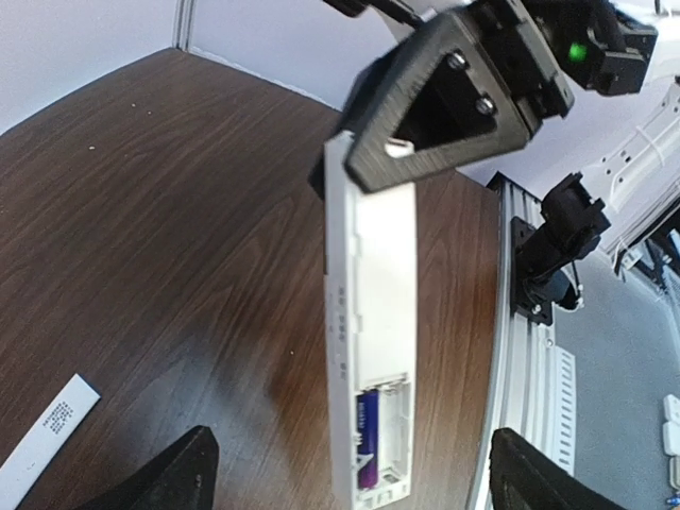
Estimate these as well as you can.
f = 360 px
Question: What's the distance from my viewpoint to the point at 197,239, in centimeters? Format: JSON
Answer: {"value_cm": 33.1}

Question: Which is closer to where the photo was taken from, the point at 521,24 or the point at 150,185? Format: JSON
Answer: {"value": "point at 521,24"}

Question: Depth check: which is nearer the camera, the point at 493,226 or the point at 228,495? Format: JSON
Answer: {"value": "point at 228,495"}

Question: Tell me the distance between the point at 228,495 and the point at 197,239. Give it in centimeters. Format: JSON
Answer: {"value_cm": 23.4}

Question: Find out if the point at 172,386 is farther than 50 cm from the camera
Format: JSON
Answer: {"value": false}

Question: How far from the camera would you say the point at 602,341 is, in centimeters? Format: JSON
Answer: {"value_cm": 44.4}

